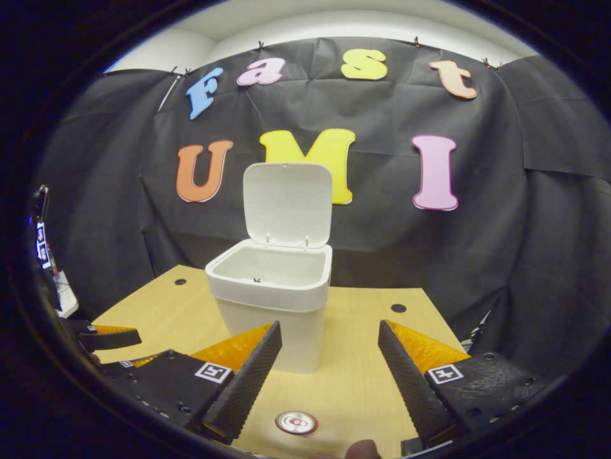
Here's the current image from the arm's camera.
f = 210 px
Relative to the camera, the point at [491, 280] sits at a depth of 534 mm.
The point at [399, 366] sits 81 mm from the camera.
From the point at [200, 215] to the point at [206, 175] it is 192 mm.
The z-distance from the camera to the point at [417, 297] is 637 mm.
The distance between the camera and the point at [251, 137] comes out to 718 mm.
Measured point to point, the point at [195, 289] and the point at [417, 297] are 848 mm apart.
